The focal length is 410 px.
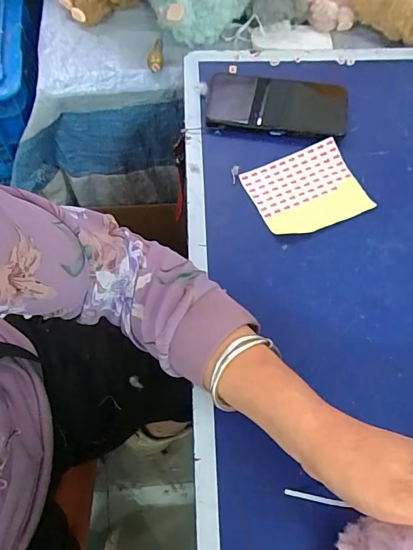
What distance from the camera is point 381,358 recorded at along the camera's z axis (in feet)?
1.29

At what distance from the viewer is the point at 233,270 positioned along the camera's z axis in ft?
1.39

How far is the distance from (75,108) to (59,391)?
0.38m

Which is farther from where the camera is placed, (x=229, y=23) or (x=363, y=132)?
(x=229, y=23)

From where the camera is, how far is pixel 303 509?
0.33 m

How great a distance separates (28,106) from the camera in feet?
1.93

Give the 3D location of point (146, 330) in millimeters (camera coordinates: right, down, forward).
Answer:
(-52, 50, 348)

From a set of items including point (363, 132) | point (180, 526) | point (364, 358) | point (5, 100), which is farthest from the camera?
point (180, 526)

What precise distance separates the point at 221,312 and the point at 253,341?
0.124ft

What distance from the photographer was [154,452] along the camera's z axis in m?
0.83

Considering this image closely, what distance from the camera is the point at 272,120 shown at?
1.803ft

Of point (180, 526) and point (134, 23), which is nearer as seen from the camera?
point (134, 23)

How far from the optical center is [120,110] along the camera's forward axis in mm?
580

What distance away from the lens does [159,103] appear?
57.7 centimetres

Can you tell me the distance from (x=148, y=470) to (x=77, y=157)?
24.39 inches

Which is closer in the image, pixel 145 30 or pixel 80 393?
pixel 80 393

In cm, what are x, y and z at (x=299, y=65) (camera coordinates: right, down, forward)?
(11.7, -26.3, 55.8)

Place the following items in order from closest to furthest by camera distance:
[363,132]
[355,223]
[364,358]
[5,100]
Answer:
[364,358], [355,223], [363,132], [5,100]

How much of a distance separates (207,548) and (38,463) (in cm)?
21.3

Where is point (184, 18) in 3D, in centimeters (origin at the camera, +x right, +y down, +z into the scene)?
(-3.0, -33.1, 57.4)

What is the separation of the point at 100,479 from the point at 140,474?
8.5 cm

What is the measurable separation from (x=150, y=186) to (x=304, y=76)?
0.30 meters

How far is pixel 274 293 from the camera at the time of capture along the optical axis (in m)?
0.42
